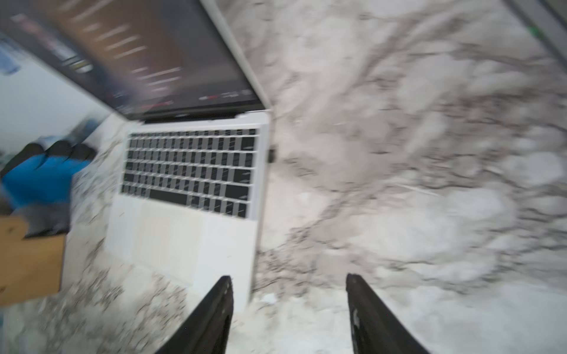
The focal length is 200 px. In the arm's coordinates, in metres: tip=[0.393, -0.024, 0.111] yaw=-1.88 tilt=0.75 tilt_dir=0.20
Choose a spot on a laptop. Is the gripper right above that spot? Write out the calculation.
Laptop: at (154, 55)
Where the gripper would land: (332, 251)
Error right in the picture ≈ -0.155 m
Error up in the picture ≈ 0.182 m
Picture right, in the arm's axes = (cos(yaw), sin(yaw)) = (cos(-1.88), sin(-1.88)) = (-0.304, -0.953)
Picture up, in the arm's axes = (-sin(yaw), cos(yaw)) = (0.953, -0.304)
Move = error right × picture right + error up × picture up = -0.155 × (-0.304, -0.953) + 0.182 × (0.953, -0.304) = (0.221, 0.092) m
Goal = tip + move = (0.393, -0.024) + (0.221, 0.092) = (0.614, 0.068) m
Distance to move = √(0.221² + 0.092²) = 0.239 m
Lined up (within 0.02 m)? 0.239 ≥ 0.02, so no
